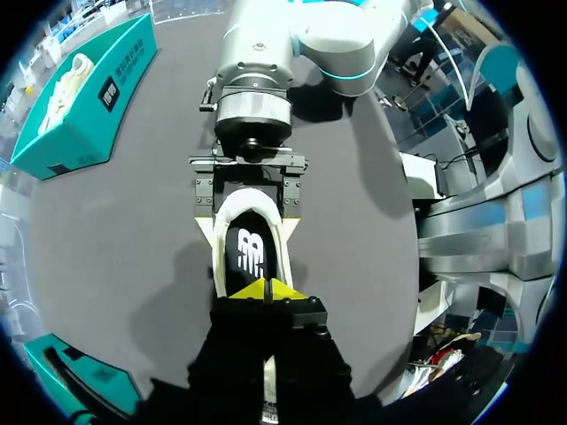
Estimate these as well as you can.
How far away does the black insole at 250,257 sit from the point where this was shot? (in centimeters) 20.7 cm
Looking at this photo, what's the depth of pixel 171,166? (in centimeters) 25.3 cm
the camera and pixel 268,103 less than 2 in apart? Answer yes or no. No
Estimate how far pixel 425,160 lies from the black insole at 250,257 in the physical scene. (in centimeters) 98.4 cm
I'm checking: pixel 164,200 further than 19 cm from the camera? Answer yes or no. Yes
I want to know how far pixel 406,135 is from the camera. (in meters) 1.485 m
